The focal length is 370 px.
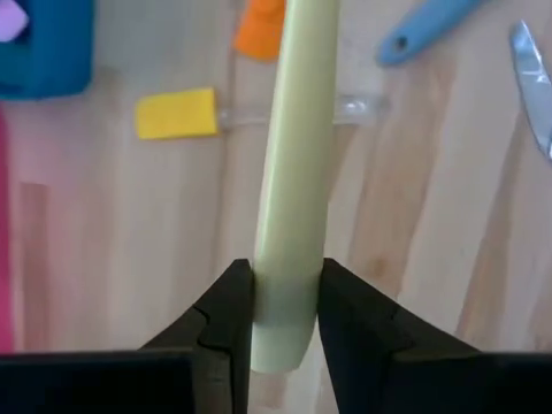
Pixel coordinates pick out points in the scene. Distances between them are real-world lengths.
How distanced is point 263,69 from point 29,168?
20.0cm

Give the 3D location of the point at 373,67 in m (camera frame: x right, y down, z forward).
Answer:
(0.063, -0.091, 0.248)

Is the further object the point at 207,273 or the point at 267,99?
the point at 207,273

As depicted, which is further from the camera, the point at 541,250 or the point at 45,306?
the point at 45,306

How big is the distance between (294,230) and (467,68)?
210 millimetres

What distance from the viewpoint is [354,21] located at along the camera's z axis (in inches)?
9.57

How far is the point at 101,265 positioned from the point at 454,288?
271 mm

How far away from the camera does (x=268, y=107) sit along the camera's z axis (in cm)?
25.9

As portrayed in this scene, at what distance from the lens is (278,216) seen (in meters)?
0.095

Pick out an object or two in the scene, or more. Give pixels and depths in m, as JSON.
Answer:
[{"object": "pale cream handle", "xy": [290, 173], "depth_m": 0.095}]

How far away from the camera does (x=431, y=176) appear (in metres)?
0.259

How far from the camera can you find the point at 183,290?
0.963ft

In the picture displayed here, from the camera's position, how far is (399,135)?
10.05 inches

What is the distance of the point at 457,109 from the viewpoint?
0.249 m

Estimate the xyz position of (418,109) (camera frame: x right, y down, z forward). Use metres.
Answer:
(0.093, -0.064, 0.251)

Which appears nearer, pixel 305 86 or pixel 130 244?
pixel 305 86

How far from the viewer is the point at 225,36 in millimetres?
251

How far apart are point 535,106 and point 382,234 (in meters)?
0.123
